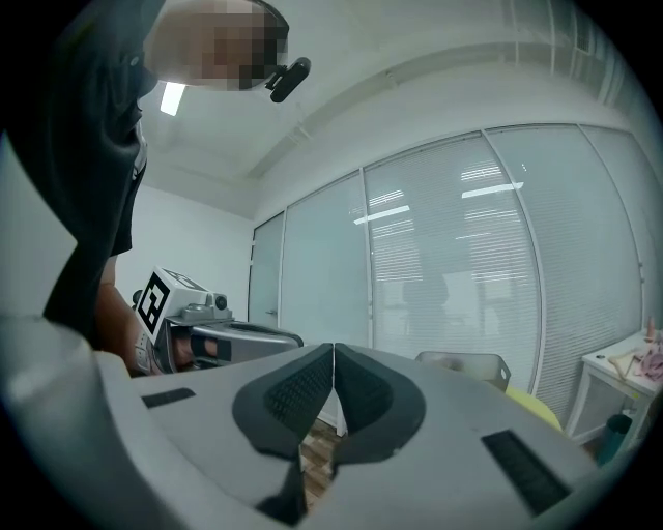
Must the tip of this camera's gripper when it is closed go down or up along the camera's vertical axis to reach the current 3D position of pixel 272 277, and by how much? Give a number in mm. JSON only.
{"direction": "down", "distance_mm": 101}

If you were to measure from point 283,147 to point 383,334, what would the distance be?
285.5 cm

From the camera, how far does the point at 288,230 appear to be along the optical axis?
182.2 centimetres

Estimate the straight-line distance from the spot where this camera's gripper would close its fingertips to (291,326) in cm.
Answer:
161.6

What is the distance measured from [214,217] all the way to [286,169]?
1.32m

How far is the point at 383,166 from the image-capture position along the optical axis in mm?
1183

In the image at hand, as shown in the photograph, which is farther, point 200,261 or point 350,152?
point 200,261

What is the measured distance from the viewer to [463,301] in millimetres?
738

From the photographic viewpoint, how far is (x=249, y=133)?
1735mm

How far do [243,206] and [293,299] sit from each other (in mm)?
1910

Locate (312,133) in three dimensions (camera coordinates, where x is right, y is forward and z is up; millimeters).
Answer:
(-290, 1876, 1937)

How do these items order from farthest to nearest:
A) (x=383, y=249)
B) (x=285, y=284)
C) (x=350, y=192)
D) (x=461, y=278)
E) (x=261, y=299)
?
(x=261, y=299) > (x=285, y=284) > (x=350, y=192) > (x=383, y=249) > (x=461, y=278)

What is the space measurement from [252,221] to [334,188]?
1693 mm

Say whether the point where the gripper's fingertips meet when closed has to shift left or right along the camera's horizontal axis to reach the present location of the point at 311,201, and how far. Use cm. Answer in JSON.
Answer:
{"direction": "left", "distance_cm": 22.5}

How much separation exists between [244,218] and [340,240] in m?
1.92

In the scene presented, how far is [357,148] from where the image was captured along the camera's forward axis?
1361mm

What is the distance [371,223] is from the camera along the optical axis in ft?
3.92

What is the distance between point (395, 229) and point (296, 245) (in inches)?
41.11

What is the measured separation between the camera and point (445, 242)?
845 millimetres

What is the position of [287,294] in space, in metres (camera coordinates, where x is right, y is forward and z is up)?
(-0.489, 1.662, -0.316)

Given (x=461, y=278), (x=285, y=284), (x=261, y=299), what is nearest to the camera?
(x=461, y=278)

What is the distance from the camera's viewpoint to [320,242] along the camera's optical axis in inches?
58.10

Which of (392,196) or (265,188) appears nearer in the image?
(392,196)

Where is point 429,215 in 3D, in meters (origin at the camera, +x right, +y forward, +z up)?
(0.650, 0.927, 0.334)

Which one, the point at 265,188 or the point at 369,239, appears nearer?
the point at 369,239

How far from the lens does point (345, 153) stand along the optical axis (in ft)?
4.76

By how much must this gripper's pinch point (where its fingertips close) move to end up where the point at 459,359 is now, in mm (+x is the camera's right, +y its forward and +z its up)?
(575, 416, -368)
